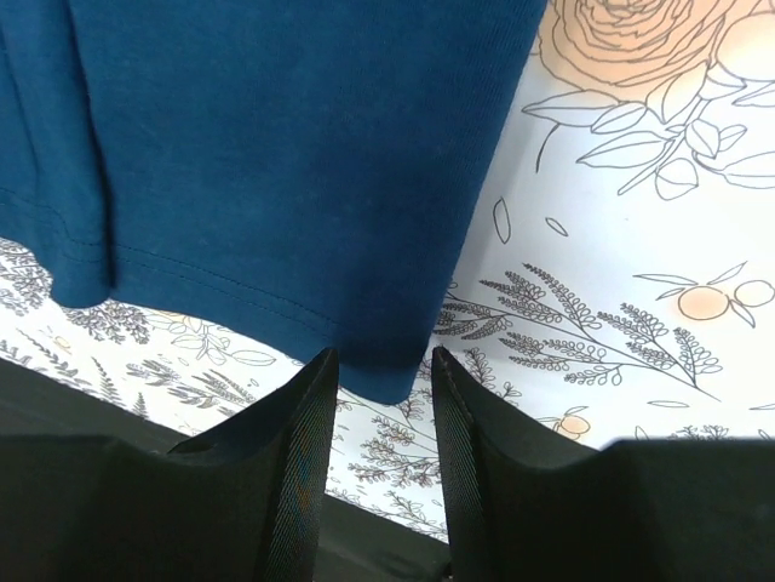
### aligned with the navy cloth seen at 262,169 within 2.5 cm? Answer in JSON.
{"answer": false}

